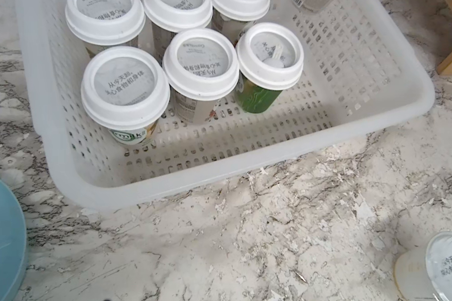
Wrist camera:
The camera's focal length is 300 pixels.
The breadth of the lid near column 124, row 83 is about 6.7 cm.
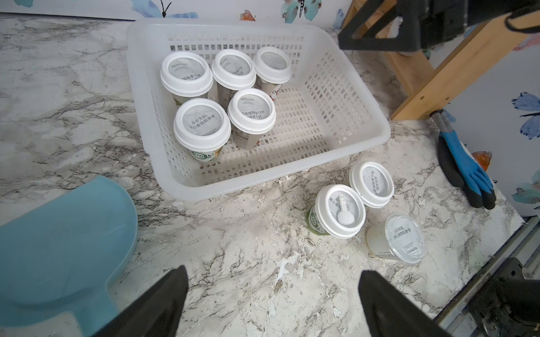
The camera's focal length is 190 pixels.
The breadth of the yogurt cup near column 201, row 128 is about 6.7 cm.
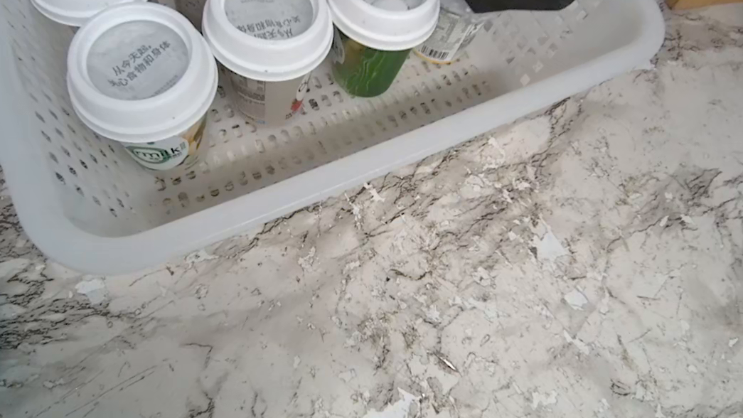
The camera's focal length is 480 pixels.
The breadth of the flat-lidded yogurt cup near column 139, row 60 is about 7.2 cm.
